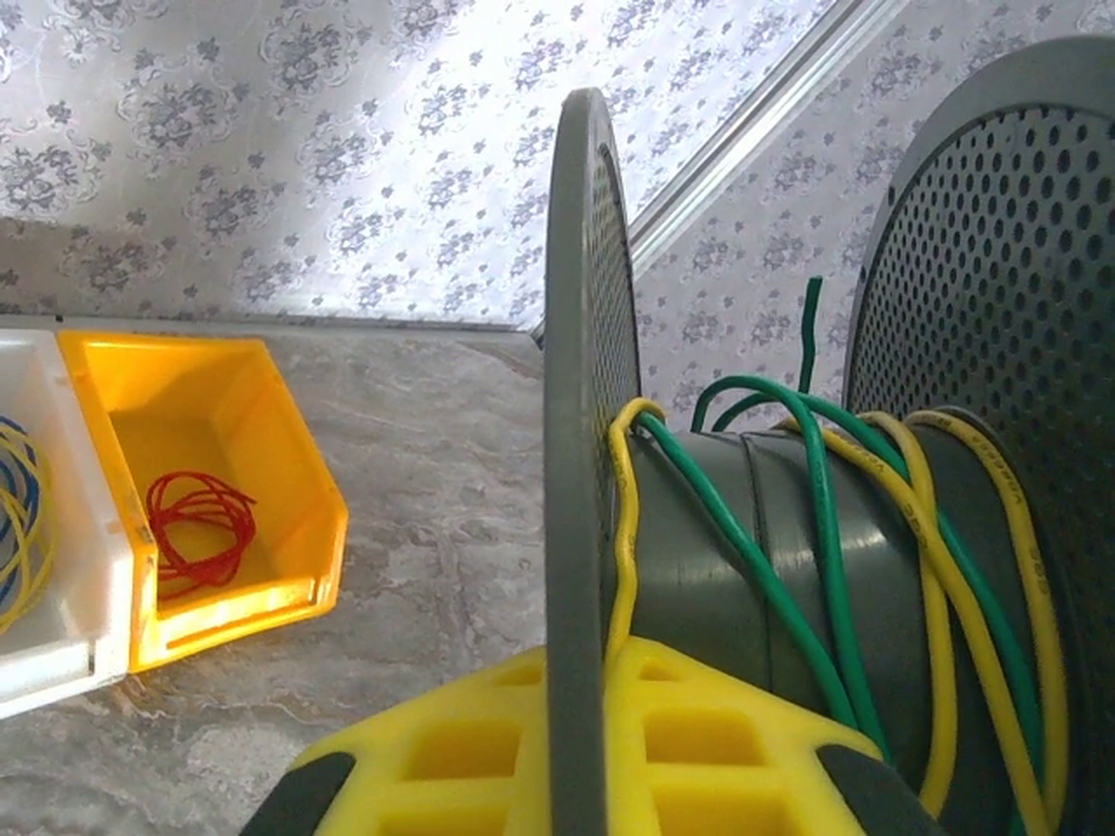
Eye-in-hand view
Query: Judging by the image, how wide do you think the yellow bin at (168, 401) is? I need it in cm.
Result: The real width of the yellow bin at (168, 401) is roughly 11.8 centimetres.
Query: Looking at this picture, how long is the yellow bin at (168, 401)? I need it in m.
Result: The longest measurement of the yellow bin at (168, 401) is around 0.182 metres.
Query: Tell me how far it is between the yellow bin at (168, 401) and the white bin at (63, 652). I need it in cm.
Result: The actual distance between the yellow bin at (168, 401) and the white bin at (63, 652) is close to 18.6 centimetres.
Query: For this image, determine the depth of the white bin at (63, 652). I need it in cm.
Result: Measured from the camera, the white bin at (63, 652) is 30.8 centimetres away.
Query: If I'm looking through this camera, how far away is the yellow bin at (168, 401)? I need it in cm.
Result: The yellow bin at (168, 401) sits 44.8 centimetres from the camera.
